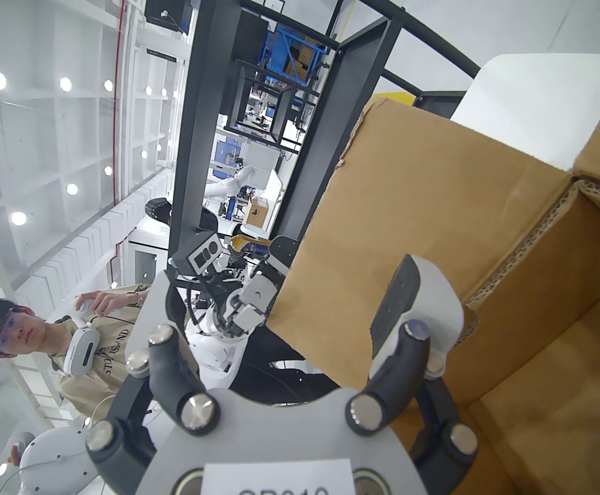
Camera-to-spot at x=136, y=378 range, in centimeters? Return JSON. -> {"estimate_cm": 7.3}
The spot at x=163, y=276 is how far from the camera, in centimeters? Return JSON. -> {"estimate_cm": 10.4}
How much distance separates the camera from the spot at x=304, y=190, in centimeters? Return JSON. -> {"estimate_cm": 69.7}
